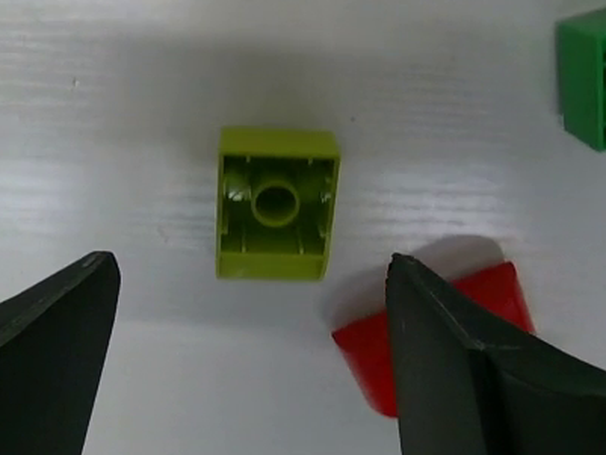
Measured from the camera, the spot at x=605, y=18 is 15.6 centimetres away.
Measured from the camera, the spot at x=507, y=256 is 20.1 centimetres away.
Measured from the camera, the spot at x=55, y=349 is 10.8 centimetres away.
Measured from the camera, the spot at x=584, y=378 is 7.4 centimetres away.
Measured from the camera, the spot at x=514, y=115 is 17.8 centimetres away.
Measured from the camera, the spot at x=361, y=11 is 15.9 centimetres away.
